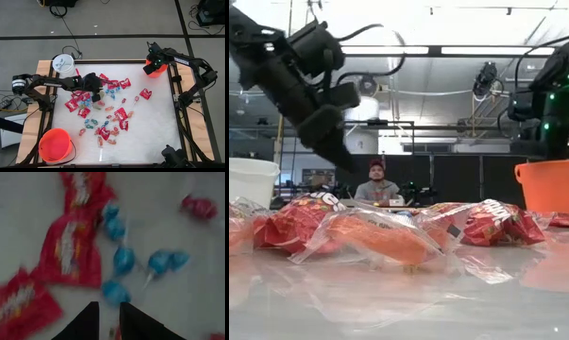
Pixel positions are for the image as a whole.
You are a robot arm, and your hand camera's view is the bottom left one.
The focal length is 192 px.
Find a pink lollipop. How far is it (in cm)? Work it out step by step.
Location: (199, 207)
Endpoints: (197, 218), (201, 198)
Size in pixels = sqrt((201 - 197)^2 + (218 - 198)^2) = 20 px
Actual size: about 2.1 cm
Distance from the camera = focal length * actual size / size in pixels = 192 * 2.1 / 20 = 20.2 cm
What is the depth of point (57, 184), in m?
0.261
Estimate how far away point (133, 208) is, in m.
0.228
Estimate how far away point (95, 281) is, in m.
0.192
